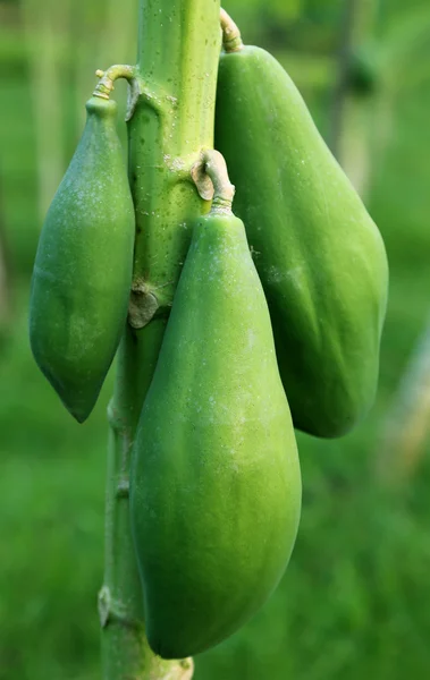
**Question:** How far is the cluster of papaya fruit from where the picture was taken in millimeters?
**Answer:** 627 mm

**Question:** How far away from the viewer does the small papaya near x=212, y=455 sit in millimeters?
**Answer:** 620 mm

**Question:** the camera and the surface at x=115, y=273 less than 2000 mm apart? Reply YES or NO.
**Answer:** YES

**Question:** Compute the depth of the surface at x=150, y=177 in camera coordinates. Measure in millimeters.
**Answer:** 646 mm

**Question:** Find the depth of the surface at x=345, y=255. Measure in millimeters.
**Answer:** 706 mm

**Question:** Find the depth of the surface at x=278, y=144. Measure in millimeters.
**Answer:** 690 mm

